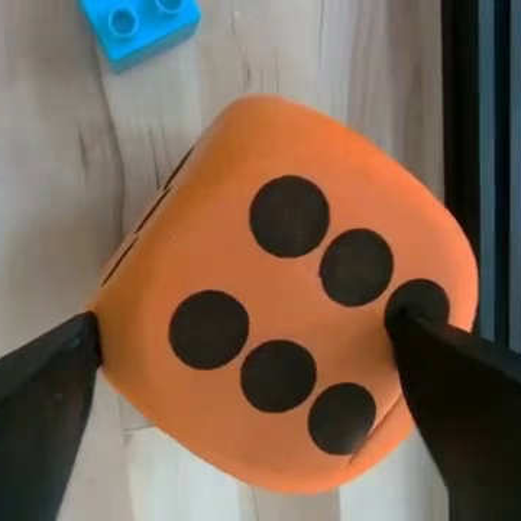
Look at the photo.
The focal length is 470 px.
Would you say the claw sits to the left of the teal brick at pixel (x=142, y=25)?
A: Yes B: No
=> B
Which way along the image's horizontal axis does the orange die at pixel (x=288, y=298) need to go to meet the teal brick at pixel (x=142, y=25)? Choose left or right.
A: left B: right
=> A
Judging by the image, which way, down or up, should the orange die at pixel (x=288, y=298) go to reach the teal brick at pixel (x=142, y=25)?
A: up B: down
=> A
